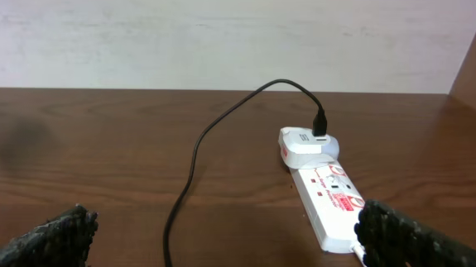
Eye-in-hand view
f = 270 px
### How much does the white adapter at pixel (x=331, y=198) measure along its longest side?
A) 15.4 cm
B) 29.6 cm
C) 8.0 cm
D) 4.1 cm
A

